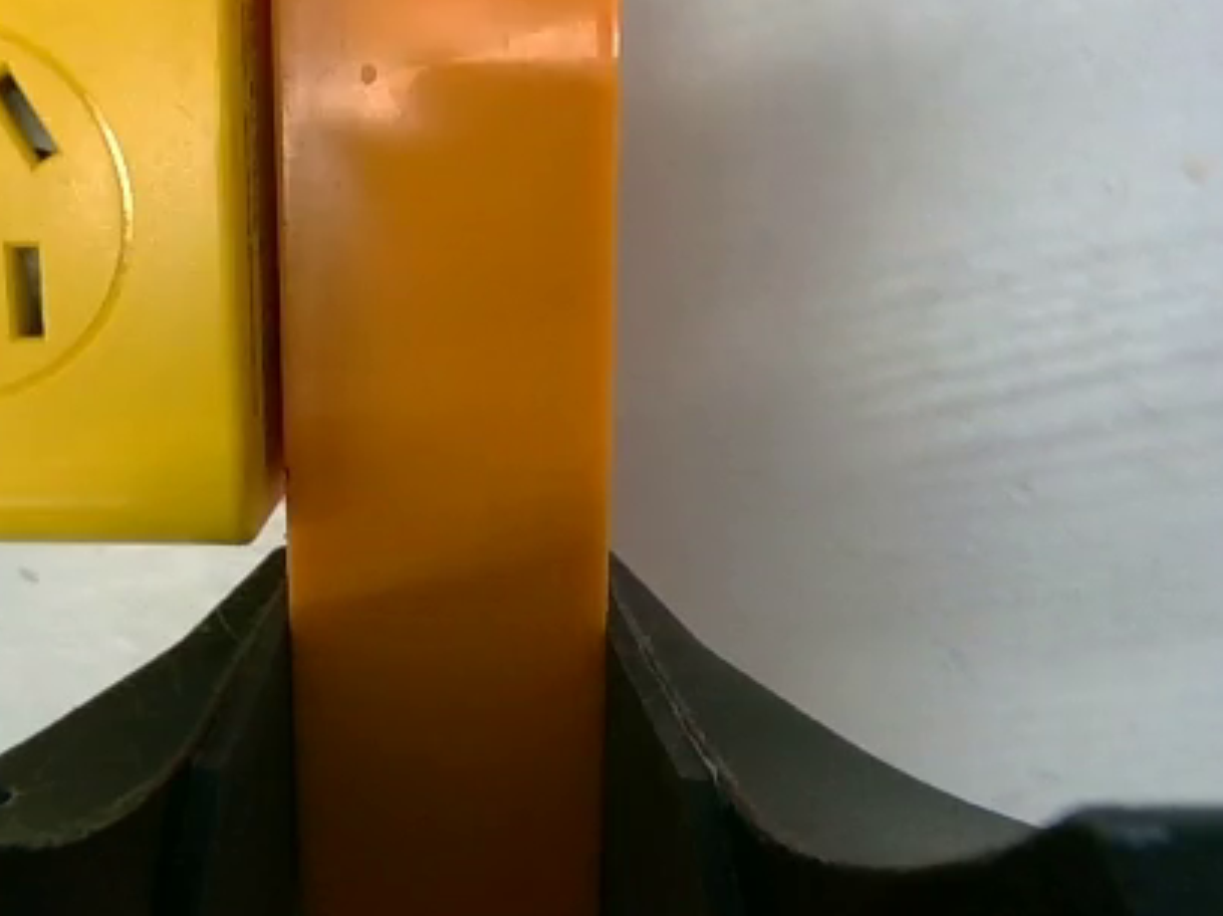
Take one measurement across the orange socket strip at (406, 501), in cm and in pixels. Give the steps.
True size ≈ 3.0 cm
Opposite edges: (290, 501), (606, 501)
Size in the image = 606 - 290 = 316 px
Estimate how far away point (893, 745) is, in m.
0.172
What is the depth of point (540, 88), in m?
0.104
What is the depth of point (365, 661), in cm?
11.5
